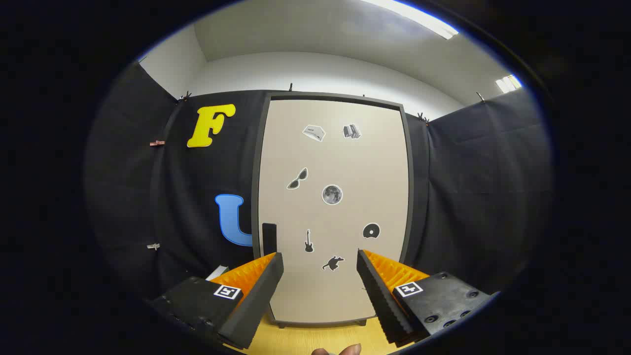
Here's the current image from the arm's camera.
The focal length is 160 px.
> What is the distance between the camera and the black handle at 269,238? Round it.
Around 31 cm.
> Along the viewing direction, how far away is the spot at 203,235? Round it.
Its depth is about 71 cm.
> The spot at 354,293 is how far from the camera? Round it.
Estimated at 33 cm.
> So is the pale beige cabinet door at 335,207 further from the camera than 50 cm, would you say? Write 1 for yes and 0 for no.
0
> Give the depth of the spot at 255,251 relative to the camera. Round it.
Close to 31 cm.
